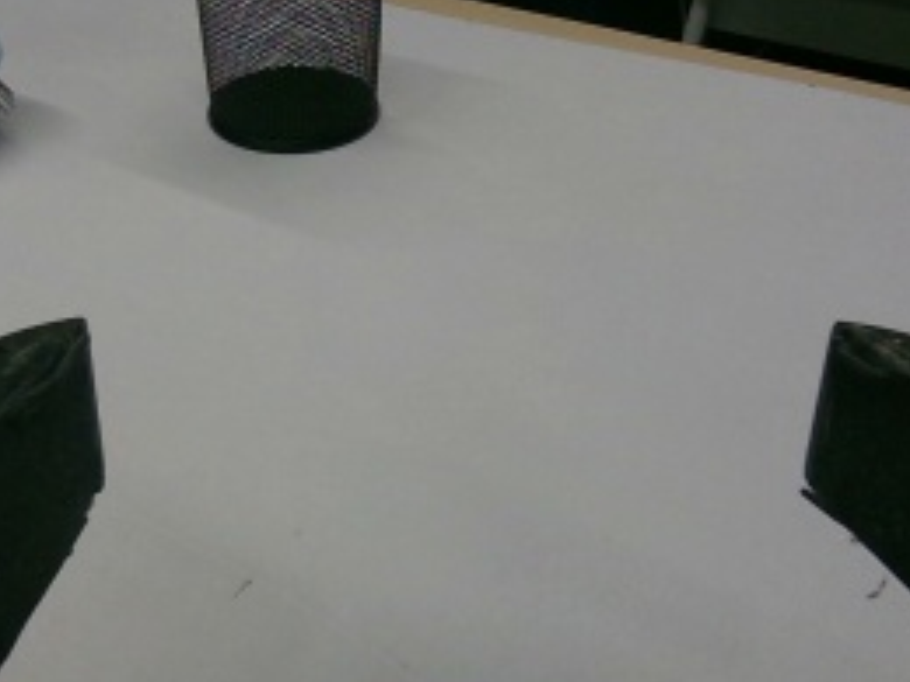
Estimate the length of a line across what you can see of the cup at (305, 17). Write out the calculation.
Physical span ≈ 7.6 cm
Endpoints: (201, 17), (379, 17)
Span in pixels = 379 − 201 = 178 px
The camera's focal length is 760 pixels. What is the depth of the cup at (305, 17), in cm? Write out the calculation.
Distance from the camera = focal length × physical span ÷ span in pixels = 760 × 7.6 ÷ 178 = 32.4 cm
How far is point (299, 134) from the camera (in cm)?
33.9
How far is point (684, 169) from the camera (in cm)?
33.8
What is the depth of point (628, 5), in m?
1.761
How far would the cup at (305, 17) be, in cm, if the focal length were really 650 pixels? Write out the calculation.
Distance from the camera = focal length × physical span ÷ span in pixels = 650 × 7.6 ÷ 178 = 27.8 cm
